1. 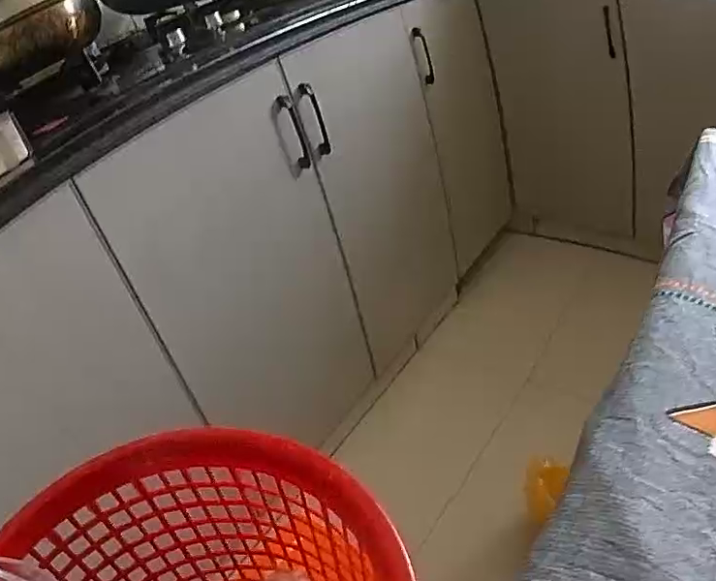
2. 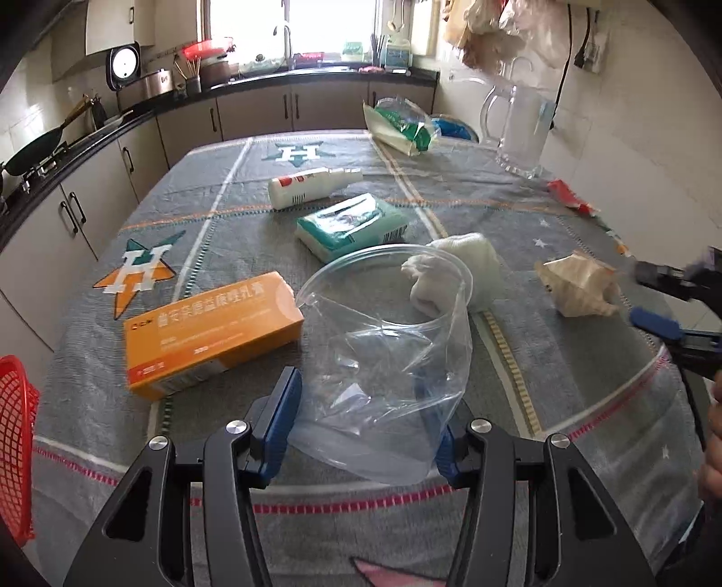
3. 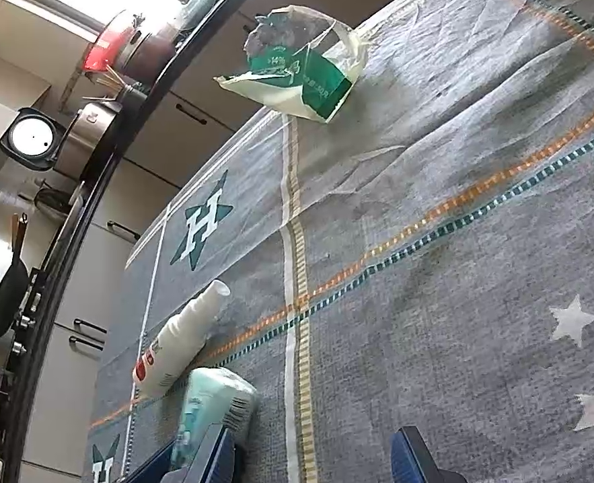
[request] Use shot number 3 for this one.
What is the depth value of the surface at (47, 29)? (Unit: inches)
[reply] That's 60.6 in.
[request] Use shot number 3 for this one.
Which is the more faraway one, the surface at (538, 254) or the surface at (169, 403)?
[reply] I'd go with the surface at (169, 403).
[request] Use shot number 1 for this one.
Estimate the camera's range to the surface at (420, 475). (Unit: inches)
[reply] Close to 42.6 in.
